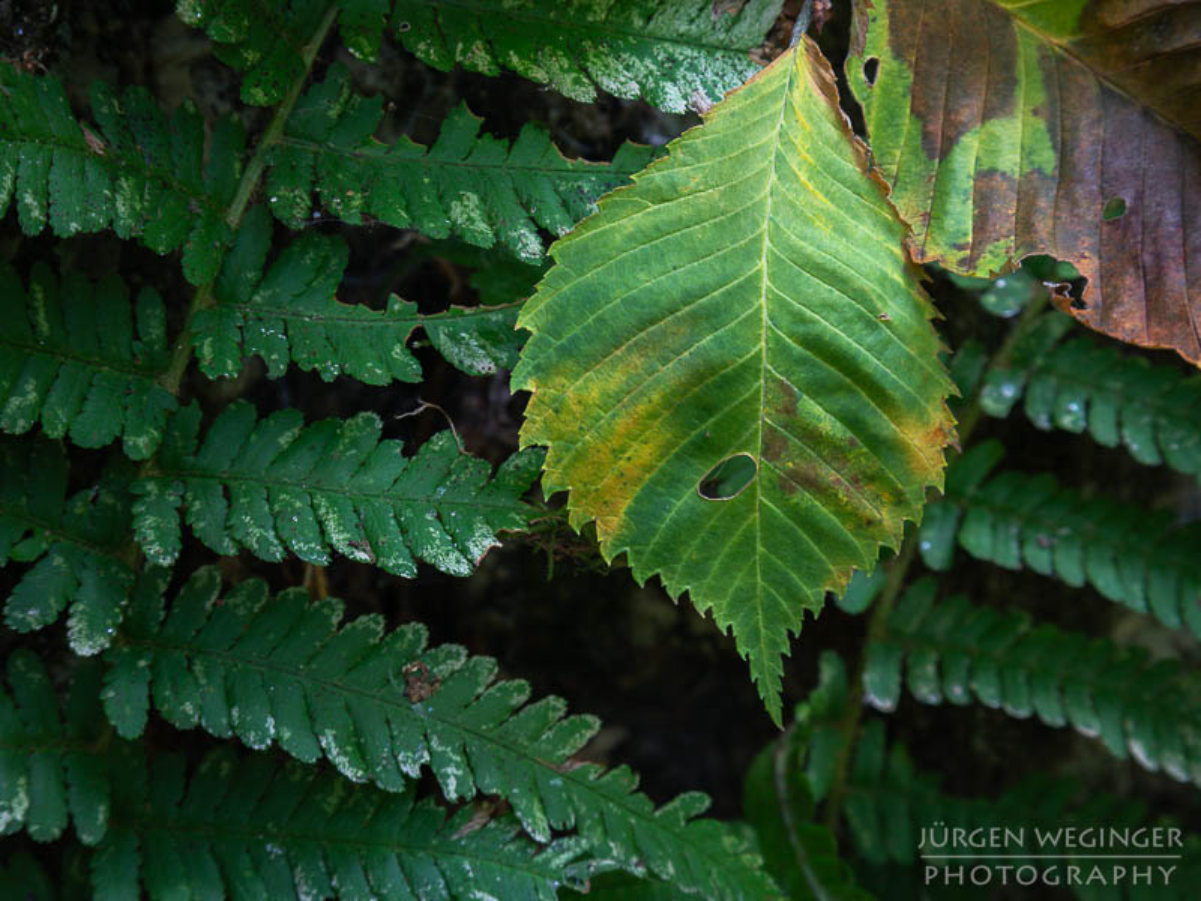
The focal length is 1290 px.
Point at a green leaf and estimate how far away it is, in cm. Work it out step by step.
Location: (742, 367)
Opposite edges: (748, 84), (772, 715)
Apparent size = √((772 - 748)² + (715 - 84)²) = 631 px
Physical size ≈ 8.8 cm
Distance = focal length · physical size / apparent size = 1290 · 8.8 / 631 = 18.0 cm
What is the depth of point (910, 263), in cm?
18.6
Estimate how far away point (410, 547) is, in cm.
19.0
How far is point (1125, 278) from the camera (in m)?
0.19
